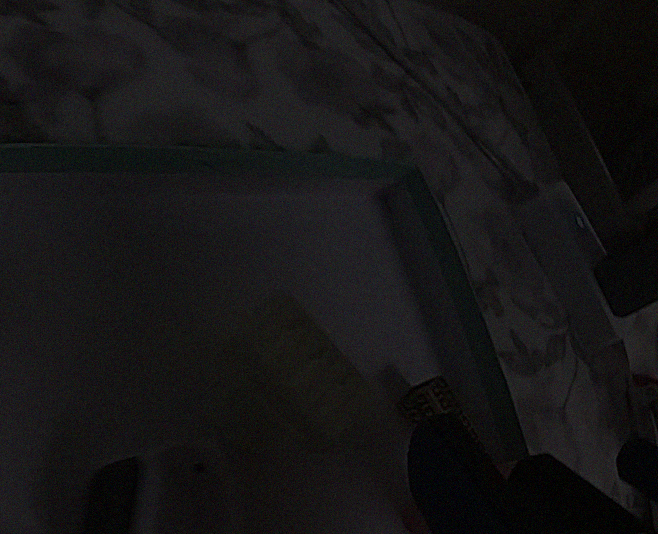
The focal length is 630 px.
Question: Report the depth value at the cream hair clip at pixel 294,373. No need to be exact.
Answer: Estimated at 20 cm.

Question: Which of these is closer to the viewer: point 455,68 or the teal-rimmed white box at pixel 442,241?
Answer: The closer one is the teal-rimmed white box at pixel 442,241.

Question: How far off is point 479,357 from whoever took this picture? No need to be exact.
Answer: Maybe 30 cm.

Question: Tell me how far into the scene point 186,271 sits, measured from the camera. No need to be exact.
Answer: Roughly 25 cm from the viewpoint.

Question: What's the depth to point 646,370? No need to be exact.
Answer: About 49 cm from the camera.

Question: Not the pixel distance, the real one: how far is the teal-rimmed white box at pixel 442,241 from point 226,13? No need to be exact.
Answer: Somewhere around 18 cm.

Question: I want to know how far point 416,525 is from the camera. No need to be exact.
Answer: I'd estimate 25 cm.

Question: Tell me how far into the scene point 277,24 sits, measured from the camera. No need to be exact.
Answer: Roughly 37 cm from the viewpoint.

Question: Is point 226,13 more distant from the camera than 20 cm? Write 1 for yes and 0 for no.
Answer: 1

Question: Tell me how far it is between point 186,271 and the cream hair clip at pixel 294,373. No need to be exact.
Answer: About 7 cm, straight-line.

